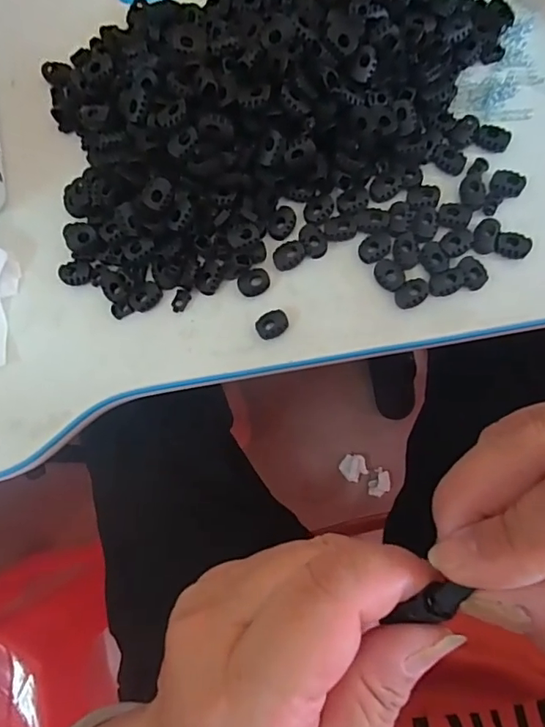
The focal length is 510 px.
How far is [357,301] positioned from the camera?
340 millimetres

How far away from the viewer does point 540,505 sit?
113mm

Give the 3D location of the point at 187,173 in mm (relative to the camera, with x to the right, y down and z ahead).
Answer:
(-54, -122, 341)

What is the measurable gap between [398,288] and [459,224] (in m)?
0.061

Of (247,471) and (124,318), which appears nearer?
(124,318)

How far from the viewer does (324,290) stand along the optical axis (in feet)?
1.134

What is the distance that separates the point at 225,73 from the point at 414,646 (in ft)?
1.095

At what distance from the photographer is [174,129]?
338 millimetres

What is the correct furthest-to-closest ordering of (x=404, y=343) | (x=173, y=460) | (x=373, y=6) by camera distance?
(x=173, y=460), (x=373, y=6), (x=404, y=343)

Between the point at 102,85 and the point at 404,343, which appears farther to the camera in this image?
the point at 102,85

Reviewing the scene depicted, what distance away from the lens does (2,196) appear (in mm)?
384

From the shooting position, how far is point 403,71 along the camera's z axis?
1.144ft

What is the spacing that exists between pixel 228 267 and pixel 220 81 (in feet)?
0.367

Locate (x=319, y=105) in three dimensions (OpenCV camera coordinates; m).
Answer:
(0.031, -0.164, 0.336)

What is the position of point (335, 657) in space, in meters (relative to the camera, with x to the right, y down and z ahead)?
(0.015, 0.071, 0.118)

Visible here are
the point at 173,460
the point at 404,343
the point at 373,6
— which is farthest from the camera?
the point at 173,460

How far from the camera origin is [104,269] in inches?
14.31

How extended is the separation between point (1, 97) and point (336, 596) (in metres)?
0.440

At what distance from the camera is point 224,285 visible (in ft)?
1.163

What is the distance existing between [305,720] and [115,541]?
0.402 metres

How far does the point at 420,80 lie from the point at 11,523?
112.2 centimetres

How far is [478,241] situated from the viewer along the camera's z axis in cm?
33.8

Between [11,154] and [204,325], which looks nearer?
[204,325]
